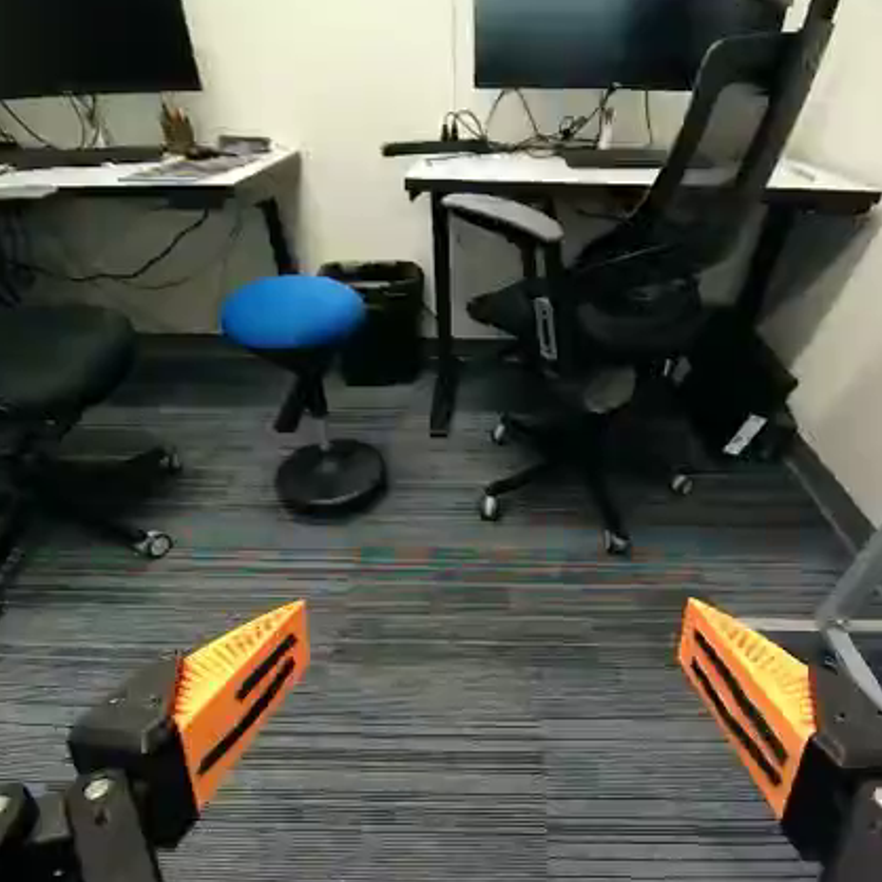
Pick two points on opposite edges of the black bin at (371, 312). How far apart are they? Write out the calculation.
Actual span ≈ 46.4 cm
Opposite edges: (371, 262), (371, 385)
Apparent span = 385 - 262 = 123 px
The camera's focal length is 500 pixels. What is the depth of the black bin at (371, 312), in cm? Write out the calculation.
Depth = focal length · actual span / apparent span = 500 · 46.4 / 123 = 188.6 cm
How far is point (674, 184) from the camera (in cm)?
84.1
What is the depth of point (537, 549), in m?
1.36
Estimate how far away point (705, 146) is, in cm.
82.8
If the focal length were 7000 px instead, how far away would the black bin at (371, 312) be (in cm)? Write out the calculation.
Depth = focal length · actual span / apparent span = 7000 · 46.4 / 123 = 2640.7 cm
